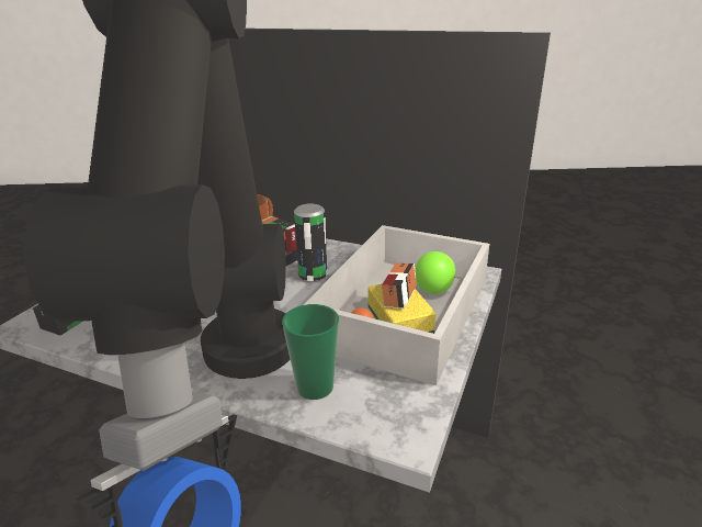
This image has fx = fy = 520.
1. Please tell me the depth of the can at (310, 242) as seen from the camera.
A: 894 mm
B: 537 mm
A
2. i need the depth for the box at (399, 286)
A: 154 mm
B: 262 mm
C: 756 mm
D: 445 mm
C
3. Depth to point (326, 381), please.
A: 309 mm
B: 3032 mm
C: 1416 mm
D: 661 mm
D
